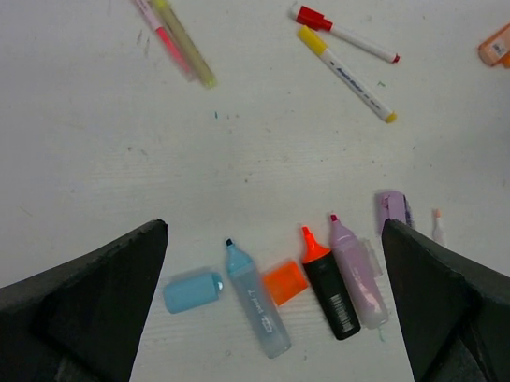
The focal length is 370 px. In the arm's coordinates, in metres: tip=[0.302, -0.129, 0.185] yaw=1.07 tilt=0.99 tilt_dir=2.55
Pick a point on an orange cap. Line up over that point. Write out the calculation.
Orange cap: pixel (285, 282)
Spot straight below the gripper: (259, 219)
Error right in the picture ≈ 0.022 m
Error up in the picture ≈ -0.052 m
Picture right, in the arm's axes = (cos(yaw), sin(yaw)) = (cos(1.07), sin(1.07)) = (0.480, 0.877)
Picture up, in the arm's axes = (-sin(yaw), cos(yaw)) = (-0.877, 0.480)
Move = error right · picture right + error up · picture up = 0.022 · (0.480, 0.877) + (-0.052) · (-0.877, 0.480) = (0.056, -0.006) m
New position = tip + move = (0.302, -0.129) + (0.056, -0.006) = (0.358, -0.135) m
Length of the move = √(0.056² + (-0.006)²) = 0.056 m
Lined up before the move (within 0.02 m)? 0.056 ≥ 0.02, so no
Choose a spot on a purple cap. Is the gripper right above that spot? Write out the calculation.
Purple cap: pixel (394, 210)
Spot straight below the gripper: (259, 219)
Error right in the picture ≈ 0.117 m
Error up in the picture ≈ 0.008 m
Picture right, in the arm's axes = (cos(yaw), sin(yaw)) = (cos(1.07), sin(1.07)) = (0.480, 0.877)
Picture up, in the arm's axes = (-sin(yaw), cos(yaw)) = (-0.877, 0.480)
Move = error right · picture right + error up · picture up = 0.117 · (0.480, 0.877) + 0.008 · (-0.877, 0.480) = (0.049, 0.106) m
New position = tip + move = (0.302, -0.129) + (0.049, 0.106) = (0.351, -0.023) m
Length of the move = √(0.049² + 0.106²) = 0.117 m
Lined up (within 0.02 m)? 0.117 ≥ 0.02, so no
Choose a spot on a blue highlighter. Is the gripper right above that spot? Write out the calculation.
Blue highlighter: pixel (257, 303)
Spot straight below the gripper: (259, 219)
Error right in the picture ≈ -0.001 m
Error up in the picture ≈ -0.067 m
Picture right, in the arm's axes = (cos(yaw), sin(yaw)) = (cos(1.07), sin(1.07)) = (0.480, 0.877)
Picture up, in the arm's axes = (-sin(yaw), cos(yaw)) = (-0.877, 0.480)
Move = error right · picture right + error up · picture up = -0.001 · (0.480, 0.877) + (-0.067) · (-0.877, 0.480) = (0.058, -0.033) m
New position = tip + move = (0.302, -0.129) + (0.058, -0.033) = (0.360, -0.162) m
Length of the move = √(0.058² + (-0.033)²) = 0.067 m
Lined up (within 0.02 m)? 0.067 ≥ 0.02, so no
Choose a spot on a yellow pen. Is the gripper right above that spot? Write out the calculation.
Yellow pen: pixel (177, 26)
Spot straight below the gripper: (259, 219)
Error right in the picture ≈ -0.076 m
Error up in the picture ≈ 0.167 m
Picture right, in the arm's axes = (cos(yaw), sin(yaw)) = (cos(1.07), sin(1.07)) = (0.480, 0.877)
Picture up, in the arm's axes = (-sin(yaw), cos(yaw)) = (-0.877, 0.480)
Move = error right · picture right + error up · picture up = -0.076 · (0.480, 0.877) + 0.167 · (-0.877, 0.480) = (-0.183, 0.014) m
New position = tip + move = (0.302, -0.129) + (-0.183, 0.014) = (0.119, -0.115) m
Length of the move = √((-0.183)² + 0.014²) = 0.184 m
Lined up (within 0.02 m)? 0.184 ≥ 0.02, so no
